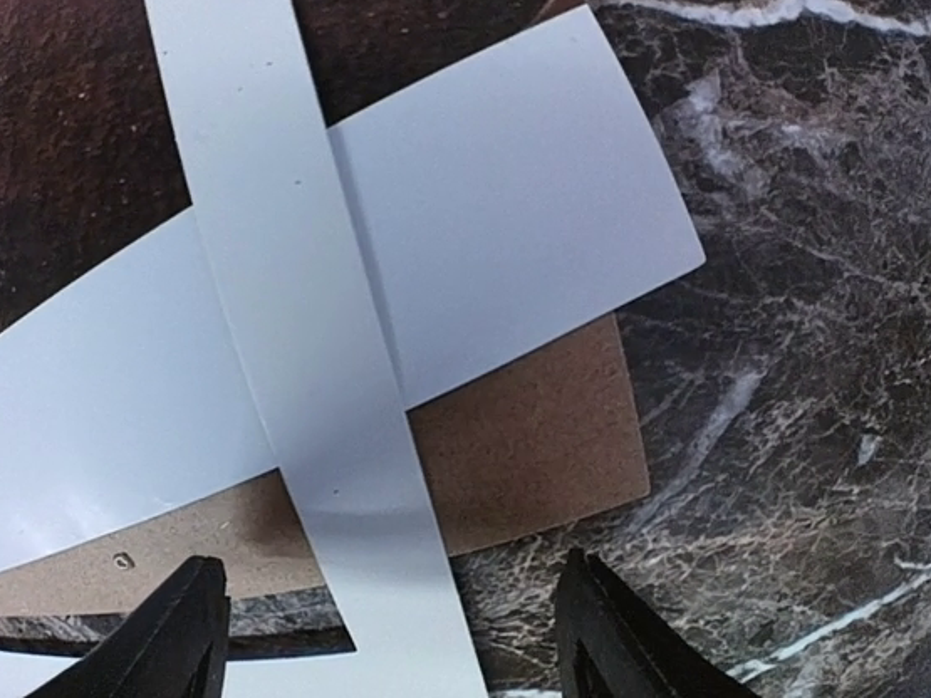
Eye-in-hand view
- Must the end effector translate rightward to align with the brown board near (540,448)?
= Yes
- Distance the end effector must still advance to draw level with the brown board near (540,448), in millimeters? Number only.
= 15
